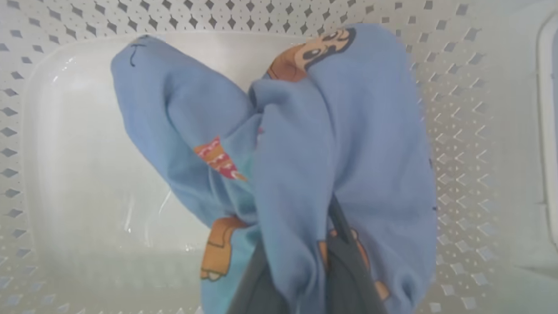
### Is the point at (33, 40) at a shallower depth than the point at (87, 242)? Answer yes or no.
yes

### In this picture, how far from the camera is the point at (314, 27) (centimetres)?
Its depth is about 19.7 centimeters.

### Give the depth of the point at (178, 235) relative to the camera. (in centimetres)
Looks like 22.7 centimeters.

### Under 8 centimeters from the camera, the point at (94, 11)? Answer yes or no.
no

### From the point at (178, 235), how far is the point at (94, 11) (centimetres)?
Roughly 14.9 centimeters.

### Which one is deeper in the image, the point at (362, 7) or the point at (161, 289)?
The point at (161, 289) is the farther one.

### how far between the point at (314, 27) and the point at (33, 40)
(in centimetres)
Roughly 16.6 centimeters in a straight line.

